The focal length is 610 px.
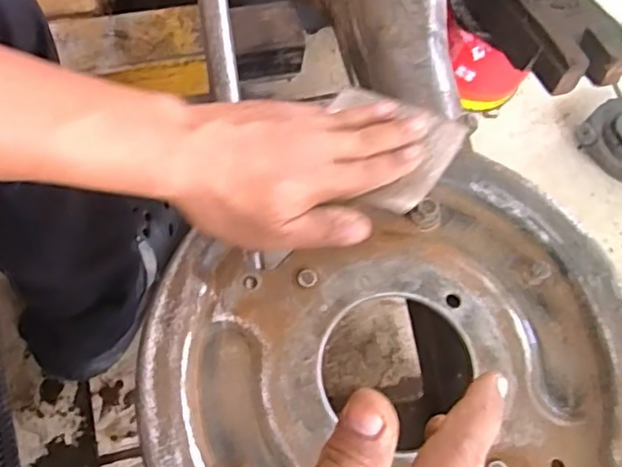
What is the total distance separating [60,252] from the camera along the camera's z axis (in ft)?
1.708

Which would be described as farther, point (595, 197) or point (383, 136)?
point (595, 197)

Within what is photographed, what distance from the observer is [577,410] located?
36.5 centimetres

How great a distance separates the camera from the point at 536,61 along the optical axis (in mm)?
646

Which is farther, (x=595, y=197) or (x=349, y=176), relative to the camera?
(x=595, y=197)

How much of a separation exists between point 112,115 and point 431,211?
0.666 feet

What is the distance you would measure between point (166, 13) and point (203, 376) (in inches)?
17.87

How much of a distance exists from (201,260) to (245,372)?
7.4 cm

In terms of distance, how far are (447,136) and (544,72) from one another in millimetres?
300

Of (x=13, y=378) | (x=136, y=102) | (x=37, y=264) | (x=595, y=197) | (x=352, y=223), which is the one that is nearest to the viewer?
(x=136, y=102)

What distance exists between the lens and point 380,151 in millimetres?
389

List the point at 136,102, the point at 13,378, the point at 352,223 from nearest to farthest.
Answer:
the point at 136,102 < the point at 352,223 < the point at 13,378

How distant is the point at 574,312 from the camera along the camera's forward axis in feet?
1.245

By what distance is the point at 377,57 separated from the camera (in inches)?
19.20

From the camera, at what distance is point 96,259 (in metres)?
0.557

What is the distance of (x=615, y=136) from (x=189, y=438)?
0.707 meters

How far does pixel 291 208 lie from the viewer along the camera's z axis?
1.128 ft

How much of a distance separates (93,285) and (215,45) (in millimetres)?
266

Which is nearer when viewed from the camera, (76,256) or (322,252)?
(322,252)

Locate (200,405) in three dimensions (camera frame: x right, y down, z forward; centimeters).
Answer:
(-6.6, 10.2, 35.9)

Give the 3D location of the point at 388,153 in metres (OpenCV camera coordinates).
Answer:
(0.050, -0.051, 0.390)

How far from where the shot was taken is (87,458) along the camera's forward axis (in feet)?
2.170

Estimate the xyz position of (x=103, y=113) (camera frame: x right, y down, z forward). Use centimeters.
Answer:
(-10.0, -5.8, 29.1)
